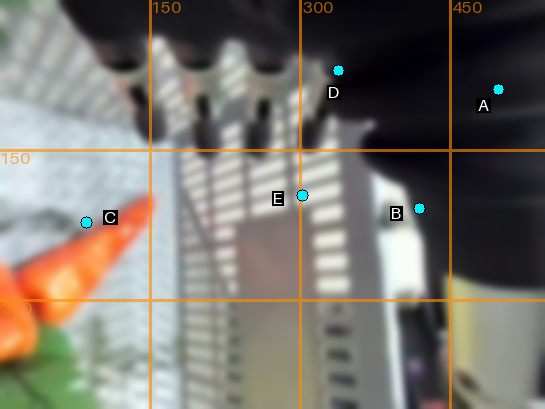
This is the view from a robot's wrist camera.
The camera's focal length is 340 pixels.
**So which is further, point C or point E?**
Point C

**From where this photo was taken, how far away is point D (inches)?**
2.8 in

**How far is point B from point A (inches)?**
1.3 in

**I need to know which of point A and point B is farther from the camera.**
Point B

